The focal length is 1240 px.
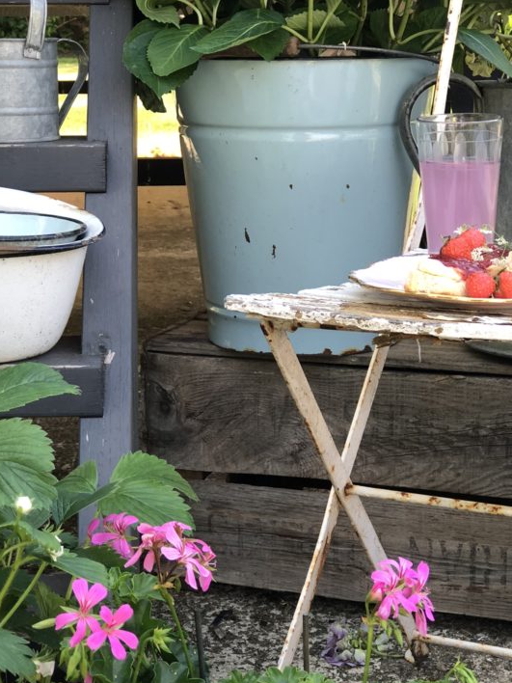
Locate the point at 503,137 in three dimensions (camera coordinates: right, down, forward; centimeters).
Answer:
(35, -29, 177)

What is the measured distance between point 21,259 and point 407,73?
69 cm

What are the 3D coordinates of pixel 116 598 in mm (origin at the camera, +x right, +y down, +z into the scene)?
(-141, 260, 1247)

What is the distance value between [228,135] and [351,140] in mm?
191

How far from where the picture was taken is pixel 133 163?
77.7 inches

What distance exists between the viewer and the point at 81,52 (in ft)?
6.88

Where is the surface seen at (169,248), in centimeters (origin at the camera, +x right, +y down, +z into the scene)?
(-34, -37, 487)

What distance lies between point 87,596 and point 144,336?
2445 mm

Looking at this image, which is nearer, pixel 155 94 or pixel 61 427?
pixel 155 94

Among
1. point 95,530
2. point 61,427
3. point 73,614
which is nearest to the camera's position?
point 73,614

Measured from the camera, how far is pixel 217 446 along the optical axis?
6.72ft

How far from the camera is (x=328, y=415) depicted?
201 cm

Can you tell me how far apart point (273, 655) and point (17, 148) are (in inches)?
34.2

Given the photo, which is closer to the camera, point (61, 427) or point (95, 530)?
point (95, 530)

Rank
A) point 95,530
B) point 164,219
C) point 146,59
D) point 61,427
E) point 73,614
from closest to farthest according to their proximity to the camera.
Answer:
point 73,614 → point 95,530 → point 146,59 → point 61,427 → point 164,219

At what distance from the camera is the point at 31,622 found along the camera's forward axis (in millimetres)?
1279

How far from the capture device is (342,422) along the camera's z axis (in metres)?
2.01

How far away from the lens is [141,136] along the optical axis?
27.7ft

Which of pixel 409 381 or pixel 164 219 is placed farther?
pixel 164 219

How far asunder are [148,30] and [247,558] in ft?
2.85

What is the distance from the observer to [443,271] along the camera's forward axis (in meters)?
1.30

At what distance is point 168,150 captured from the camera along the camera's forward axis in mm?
7225

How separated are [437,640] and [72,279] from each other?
73cm
